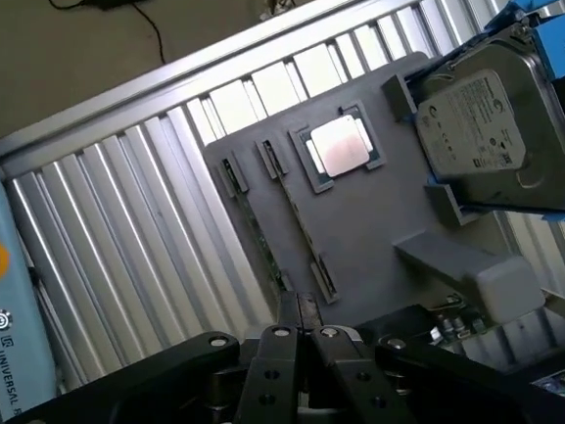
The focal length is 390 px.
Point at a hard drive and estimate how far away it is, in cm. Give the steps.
Position in the image: (486, 130)
Edge pixels: (466, 48), (539, 210)
Size in pixels = sqrt((539 - 466)^2 + (210 - 48)^2) = 178 px
True size ≈ 10.2 cm
Depth = focal length * true size / size in pixels = 390 * 10.2 / 178 = 22.3 cm
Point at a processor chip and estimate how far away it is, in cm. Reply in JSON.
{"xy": [343, 145], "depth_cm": 31.3}
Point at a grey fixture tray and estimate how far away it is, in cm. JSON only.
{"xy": [373, 238], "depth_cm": 32.9}
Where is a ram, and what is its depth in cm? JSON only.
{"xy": [258, 233], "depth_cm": 32.7}
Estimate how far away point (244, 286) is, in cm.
33.9
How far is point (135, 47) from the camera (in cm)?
118.4
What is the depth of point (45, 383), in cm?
30.6
